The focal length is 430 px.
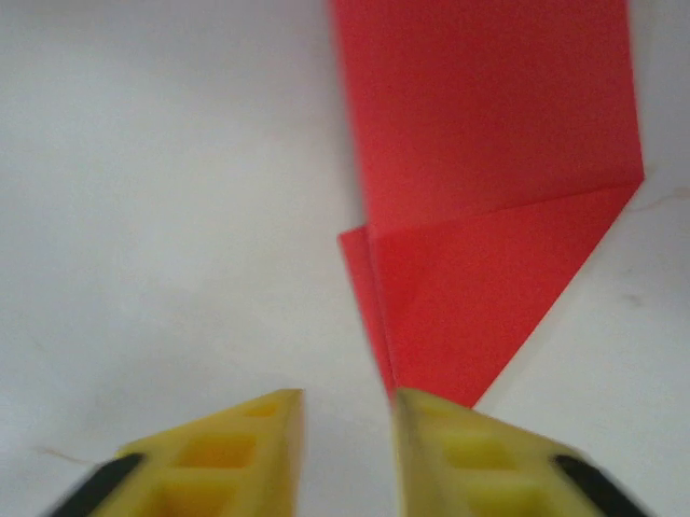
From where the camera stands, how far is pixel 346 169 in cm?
15.5

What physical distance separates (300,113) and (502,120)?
7.2cm

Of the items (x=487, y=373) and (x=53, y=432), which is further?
(x=53, y=432)

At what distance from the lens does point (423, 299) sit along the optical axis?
0.519ft

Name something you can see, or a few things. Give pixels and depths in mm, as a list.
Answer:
- folded point [474, 291]: 156 mm

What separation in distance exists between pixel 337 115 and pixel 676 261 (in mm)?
131

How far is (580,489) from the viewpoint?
2.19 inches

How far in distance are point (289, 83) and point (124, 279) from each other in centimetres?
10.0

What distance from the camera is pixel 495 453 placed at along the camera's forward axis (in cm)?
7.1

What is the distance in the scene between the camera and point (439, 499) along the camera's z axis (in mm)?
54

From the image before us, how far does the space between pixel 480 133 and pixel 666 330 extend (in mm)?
98

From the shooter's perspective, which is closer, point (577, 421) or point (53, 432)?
point (577, 421)

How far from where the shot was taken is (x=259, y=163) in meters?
0.158

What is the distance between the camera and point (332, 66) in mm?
152

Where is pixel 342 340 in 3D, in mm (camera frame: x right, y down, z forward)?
(0, 32, 163)

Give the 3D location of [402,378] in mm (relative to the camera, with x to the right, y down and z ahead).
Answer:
(23, 46, 162)

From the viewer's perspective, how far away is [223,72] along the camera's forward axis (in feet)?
0.510
